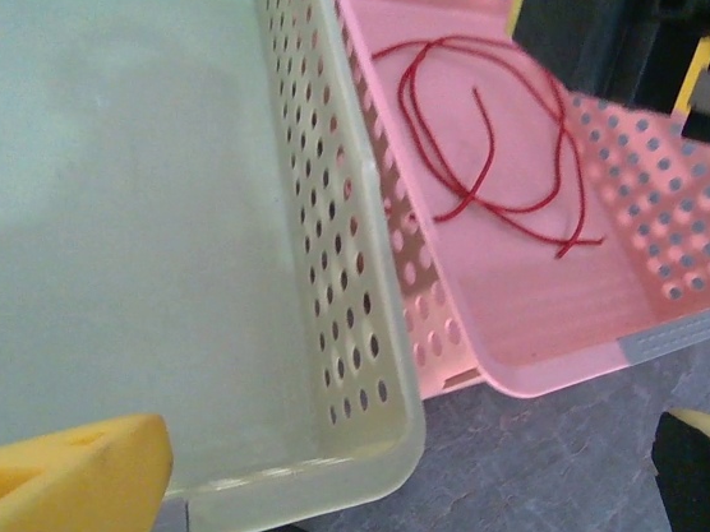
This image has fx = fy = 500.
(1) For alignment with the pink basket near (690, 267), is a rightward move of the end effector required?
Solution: yes
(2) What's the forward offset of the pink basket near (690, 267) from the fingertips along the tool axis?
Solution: 0.200 metres
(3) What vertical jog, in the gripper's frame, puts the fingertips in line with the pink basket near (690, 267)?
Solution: 0.067 metres down
